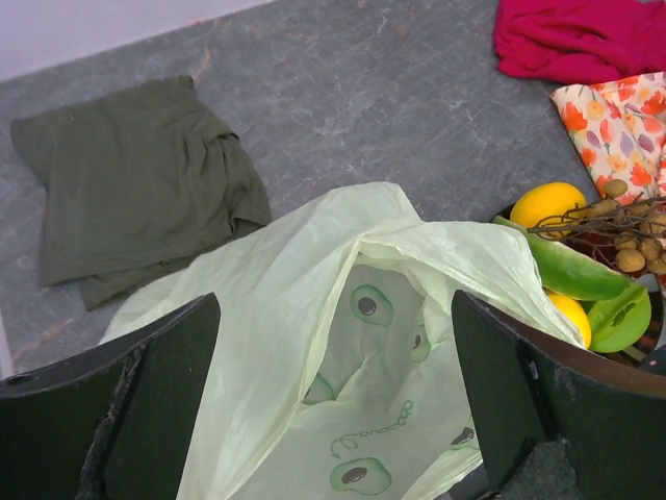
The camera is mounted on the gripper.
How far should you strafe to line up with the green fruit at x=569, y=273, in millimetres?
right by 225

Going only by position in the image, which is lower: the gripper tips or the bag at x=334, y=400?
The bag at x=334, y=400.

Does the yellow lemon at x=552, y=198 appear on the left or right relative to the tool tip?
right

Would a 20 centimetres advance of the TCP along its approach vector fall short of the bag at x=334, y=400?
No.

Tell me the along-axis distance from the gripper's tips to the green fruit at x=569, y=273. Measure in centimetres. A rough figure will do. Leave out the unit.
15

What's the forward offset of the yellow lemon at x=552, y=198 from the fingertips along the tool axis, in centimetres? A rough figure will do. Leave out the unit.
25

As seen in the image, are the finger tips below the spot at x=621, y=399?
No.

